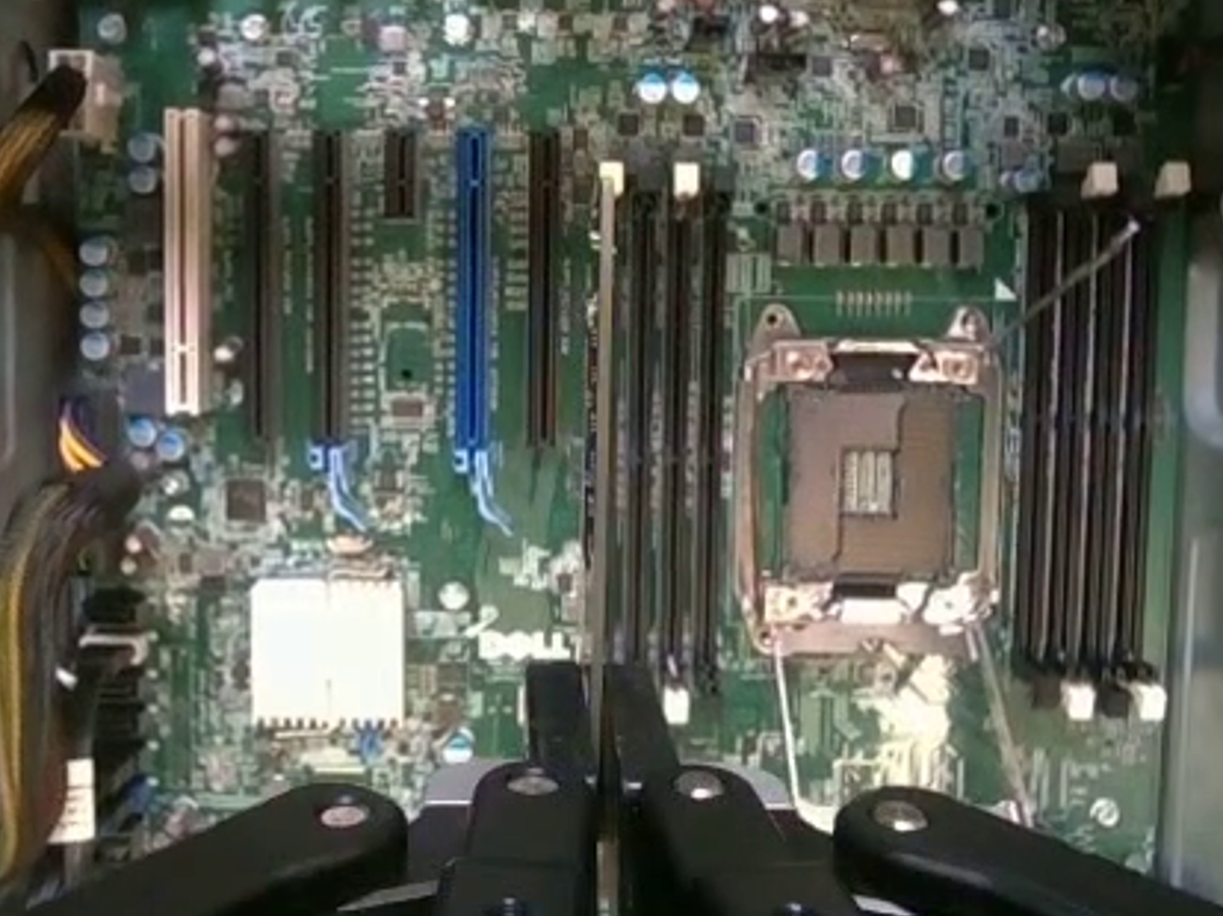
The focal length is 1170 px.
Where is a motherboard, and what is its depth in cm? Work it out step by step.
Position in the image: (683, 326)
Edges: (81, 354), (1176, 387)
Size in pixels = √((1176 - 81)² + (387 - 354)²) = 1095 px
Actual size ≈ 31.6 cm
Depth = focal length × actual size / size in pixels = 1170 × 31.6 / 1095 = 33.8 cm
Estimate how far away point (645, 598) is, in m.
0.338
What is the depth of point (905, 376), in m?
0.335
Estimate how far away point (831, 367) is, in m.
0.335
